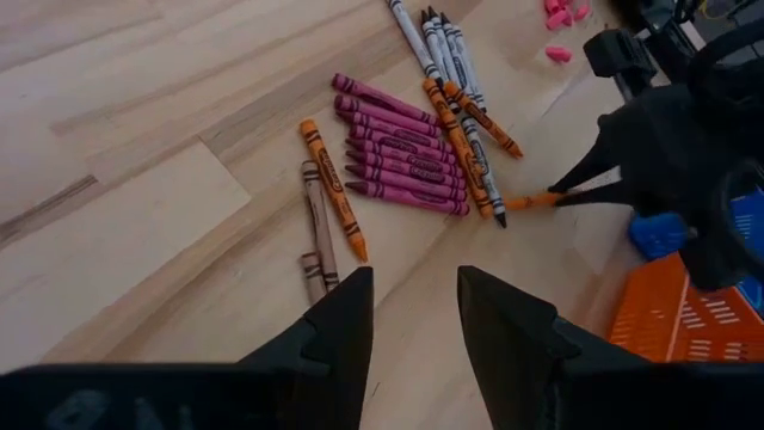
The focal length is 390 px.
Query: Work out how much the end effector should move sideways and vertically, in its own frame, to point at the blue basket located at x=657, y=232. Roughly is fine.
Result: The gripper should go 0.23 m right and 0.07 m down.
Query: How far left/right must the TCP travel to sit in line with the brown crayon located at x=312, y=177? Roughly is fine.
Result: Approximately 0.05 m left.
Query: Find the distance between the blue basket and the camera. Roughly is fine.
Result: Close to 0.35 m.
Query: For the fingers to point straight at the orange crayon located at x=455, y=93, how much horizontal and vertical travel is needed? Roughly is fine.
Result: Move 0.04 m right and 0.04 m up.
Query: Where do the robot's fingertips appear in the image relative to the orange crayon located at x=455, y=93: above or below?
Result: The robot's fingertips appear below the orange crayon located at x=455, y=93 in the image.
